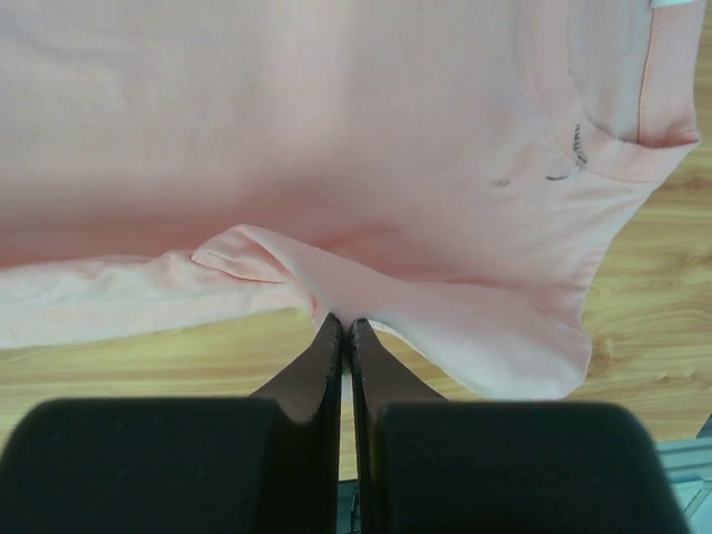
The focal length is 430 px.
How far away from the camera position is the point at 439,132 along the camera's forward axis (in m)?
0.222

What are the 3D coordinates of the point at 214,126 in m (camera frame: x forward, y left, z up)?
(0.198, 0.066, 0.065)

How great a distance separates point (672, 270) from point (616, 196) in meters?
0.098

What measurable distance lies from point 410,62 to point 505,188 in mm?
89

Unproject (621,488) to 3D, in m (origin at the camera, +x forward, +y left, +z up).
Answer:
(0.030, -0.018, -0.015)

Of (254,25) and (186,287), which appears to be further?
(186,287)

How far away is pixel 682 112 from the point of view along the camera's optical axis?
234 millimetres

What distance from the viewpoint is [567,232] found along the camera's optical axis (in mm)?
264

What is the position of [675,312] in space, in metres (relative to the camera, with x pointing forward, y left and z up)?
(0.330, -0.245, -0.035)

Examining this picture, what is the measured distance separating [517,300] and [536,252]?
0.034 m

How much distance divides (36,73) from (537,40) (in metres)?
0.225

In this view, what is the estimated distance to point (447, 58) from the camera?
205 mm

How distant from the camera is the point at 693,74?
0.227 m

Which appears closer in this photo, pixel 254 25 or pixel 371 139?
pixel 254 25

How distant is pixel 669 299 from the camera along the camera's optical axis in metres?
0.321

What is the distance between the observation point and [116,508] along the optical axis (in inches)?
1.13

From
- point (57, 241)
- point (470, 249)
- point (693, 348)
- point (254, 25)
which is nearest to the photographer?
point (254, 25)

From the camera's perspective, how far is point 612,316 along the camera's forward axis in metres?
0.317

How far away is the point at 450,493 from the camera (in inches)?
1.16

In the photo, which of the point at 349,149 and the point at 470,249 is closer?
the point at 349,149

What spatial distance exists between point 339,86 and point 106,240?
0.138 m

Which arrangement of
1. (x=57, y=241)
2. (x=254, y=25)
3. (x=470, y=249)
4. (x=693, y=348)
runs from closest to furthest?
(x=254, y=25)
(x=57, y=241)
(x=470, y=249)
(x=693, y=348)
